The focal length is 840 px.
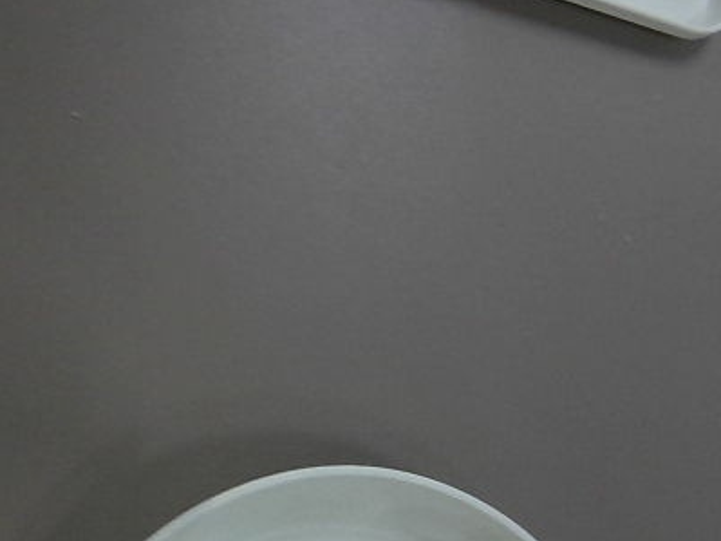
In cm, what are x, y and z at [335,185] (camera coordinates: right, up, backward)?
(-0.9, 3.1, -31.3)

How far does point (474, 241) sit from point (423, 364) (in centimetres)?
5.5

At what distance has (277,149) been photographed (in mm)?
308

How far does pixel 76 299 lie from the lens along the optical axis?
265 mm

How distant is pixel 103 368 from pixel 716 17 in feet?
1.055

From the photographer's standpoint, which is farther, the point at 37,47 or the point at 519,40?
the point at 519,40

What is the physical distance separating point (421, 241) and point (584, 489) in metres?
0.111

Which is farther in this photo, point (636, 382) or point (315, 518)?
point (636, 382)

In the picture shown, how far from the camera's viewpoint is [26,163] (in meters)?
0.271

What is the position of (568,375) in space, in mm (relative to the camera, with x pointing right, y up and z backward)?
(80, -41, -329)

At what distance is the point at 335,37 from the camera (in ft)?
1.087

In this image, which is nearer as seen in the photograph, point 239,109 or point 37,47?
point 37,47

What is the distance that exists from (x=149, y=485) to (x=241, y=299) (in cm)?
6.9

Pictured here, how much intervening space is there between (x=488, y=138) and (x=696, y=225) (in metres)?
0.105

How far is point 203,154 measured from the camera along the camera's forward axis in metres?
0.296

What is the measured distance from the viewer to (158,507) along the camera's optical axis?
0.841 feet

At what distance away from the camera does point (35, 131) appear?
0.904 ft

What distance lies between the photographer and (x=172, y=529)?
234mm

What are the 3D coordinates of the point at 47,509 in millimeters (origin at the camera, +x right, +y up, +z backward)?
(-94, -71, -244)

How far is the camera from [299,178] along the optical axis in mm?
308

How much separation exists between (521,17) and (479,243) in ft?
0.357

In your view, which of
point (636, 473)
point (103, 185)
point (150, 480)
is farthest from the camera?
point (636, 473)

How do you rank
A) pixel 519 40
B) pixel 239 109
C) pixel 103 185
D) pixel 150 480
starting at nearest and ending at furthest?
pixel 150 480, pixel 103 185, pixel 239 109, pixel 519 40
